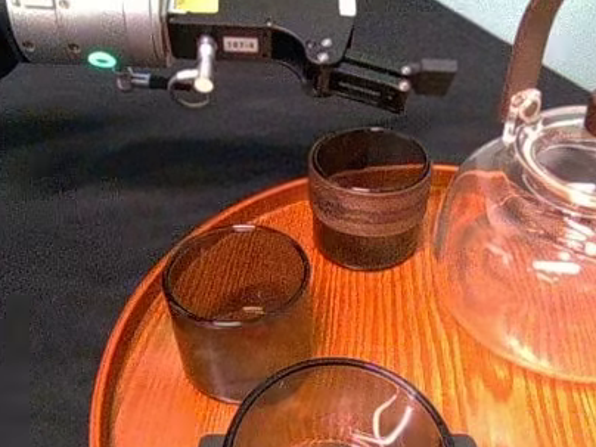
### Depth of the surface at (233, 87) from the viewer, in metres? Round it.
0.56

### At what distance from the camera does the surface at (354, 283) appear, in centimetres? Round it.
34

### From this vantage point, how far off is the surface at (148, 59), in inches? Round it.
13

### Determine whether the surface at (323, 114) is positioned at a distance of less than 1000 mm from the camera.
yep

